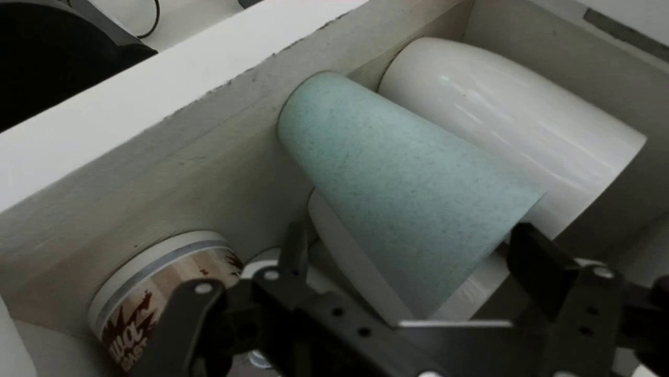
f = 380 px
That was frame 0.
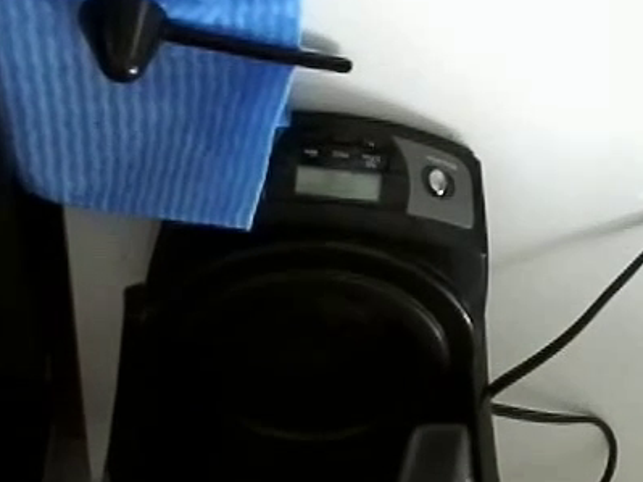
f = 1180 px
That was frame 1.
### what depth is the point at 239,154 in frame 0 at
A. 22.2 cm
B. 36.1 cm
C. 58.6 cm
A. 22.2 cm

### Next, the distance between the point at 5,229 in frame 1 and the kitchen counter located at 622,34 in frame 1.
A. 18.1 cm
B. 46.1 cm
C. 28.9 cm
C. 28.9 cm

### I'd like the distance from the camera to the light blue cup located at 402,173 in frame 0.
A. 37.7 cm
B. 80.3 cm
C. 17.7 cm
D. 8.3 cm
C. 17.7 cm

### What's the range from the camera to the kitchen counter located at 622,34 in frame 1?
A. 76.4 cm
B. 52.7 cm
B. 52.7 cm

